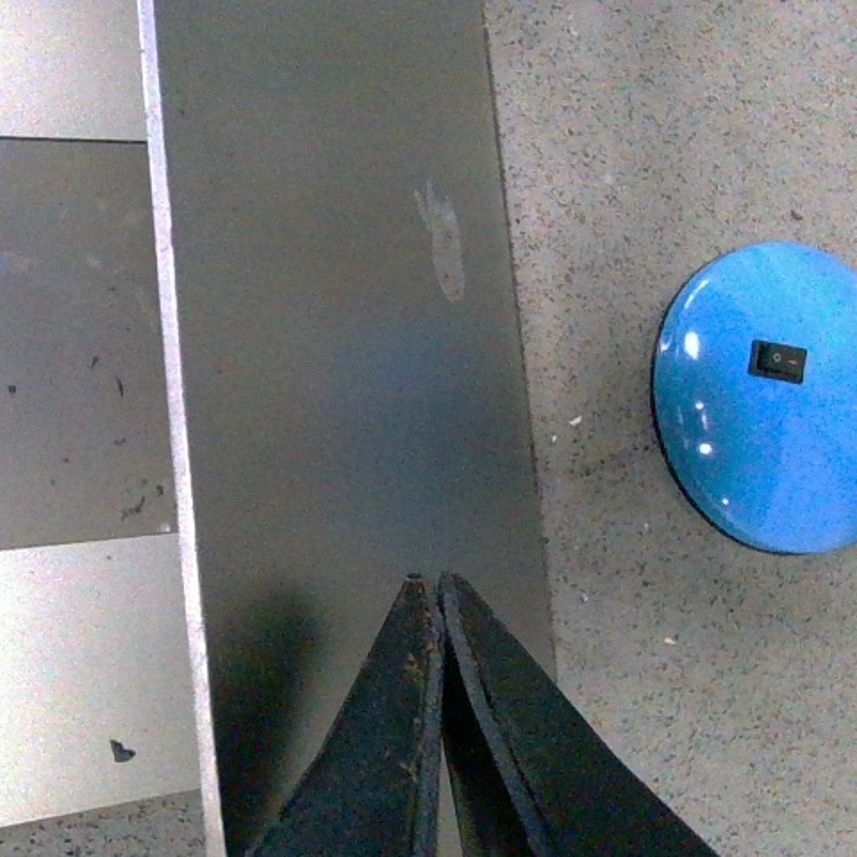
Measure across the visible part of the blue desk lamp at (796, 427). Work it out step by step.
Actual size ≈ 13.5 cm
Edges: (737, 250), (836, 546)
Size in the image = √((836 − 737)² + (546 − 250)²) = 312 px
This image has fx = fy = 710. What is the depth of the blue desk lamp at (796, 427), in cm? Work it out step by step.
Distance = focal length × actual size ÷ size in the image = 710 × 13.5 ÷ 312 = 30.7 cm
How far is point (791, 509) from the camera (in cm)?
29.4
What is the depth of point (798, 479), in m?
0.291
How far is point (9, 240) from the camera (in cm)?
23.0
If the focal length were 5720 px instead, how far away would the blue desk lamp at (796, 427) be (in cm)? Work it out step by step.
Distance = focal length × actual size ÷ size in the image = 5720 × 13.5 ÷ 312 = 247.5 cm
